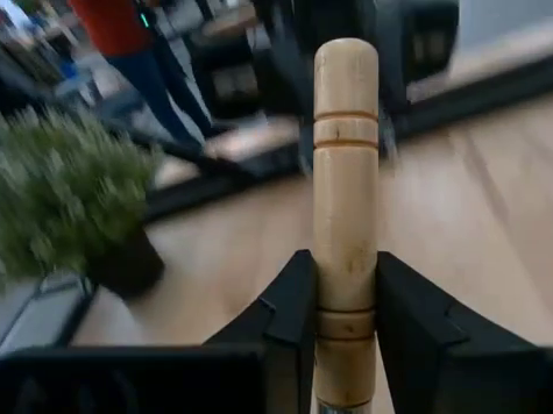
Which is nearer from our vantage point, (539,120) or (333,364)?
(333,364)

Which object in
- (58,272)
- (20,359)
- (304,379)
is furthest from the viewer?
(58,272)

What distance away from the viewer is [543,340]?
23.5 cm

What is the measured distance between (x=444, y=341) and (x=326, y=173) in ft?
0.166

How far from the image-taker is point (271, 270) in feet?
1.307

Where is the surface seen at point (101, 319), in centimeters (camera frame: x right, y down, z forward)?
(-20.3, 13.2, 46.1)

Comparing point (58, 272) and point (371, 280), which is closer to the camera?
point (371, 280)

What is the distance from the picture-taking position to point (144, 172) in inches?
15.70

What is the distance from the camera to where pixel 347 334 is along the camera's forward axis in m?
0.092

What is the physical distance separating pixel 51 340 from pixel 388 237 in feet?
1.337

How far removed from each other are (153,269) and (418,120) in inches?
14.58

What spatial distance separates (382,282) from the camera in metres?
0.087

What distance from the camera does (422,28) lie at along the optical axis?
238 mm

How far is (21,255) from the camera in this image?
13.26 inches

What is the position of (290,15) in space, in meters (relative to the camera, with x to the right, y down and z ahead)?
(0.010, -0.126, 0.247)

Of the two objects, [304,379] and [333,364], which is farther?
[333,364]

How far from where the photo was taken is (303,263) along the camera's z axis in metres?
0.095

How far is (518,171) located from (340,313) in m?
0.342

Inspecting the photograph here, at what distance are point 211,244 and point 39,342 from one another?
0.234 m

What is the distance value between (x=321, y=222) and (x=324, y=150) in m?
0.019

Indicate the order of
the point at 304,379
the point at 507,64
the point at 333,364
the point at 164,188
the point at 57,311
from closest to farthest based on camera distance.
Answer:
1. the point at 304,379
2. the point at 333,364
3. the point at 507,64
4. the point at 57,311
5. the point at 164,188

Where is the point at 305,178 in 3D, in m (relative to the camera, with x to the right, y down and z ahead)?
(0.039, -0.037, 0.496)

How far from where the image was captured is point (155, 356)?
35mm
